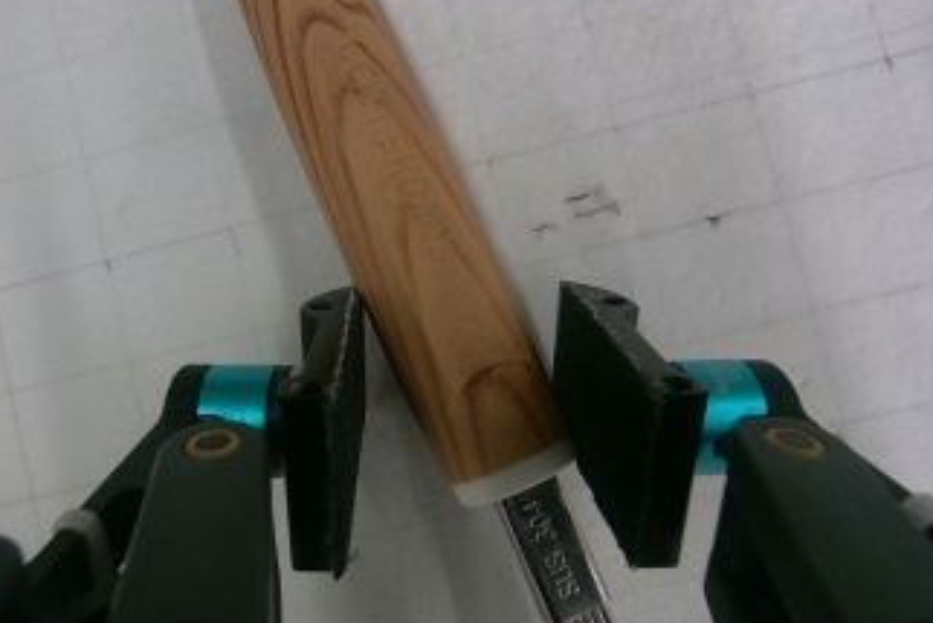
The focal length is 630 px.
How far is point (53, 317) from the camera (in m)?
0.117
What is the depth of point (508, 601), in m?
0.109
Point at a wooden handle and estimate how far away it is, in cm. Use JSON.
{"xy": [369, 143], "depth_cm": 9.4}
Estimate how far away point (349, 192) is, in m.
0.094
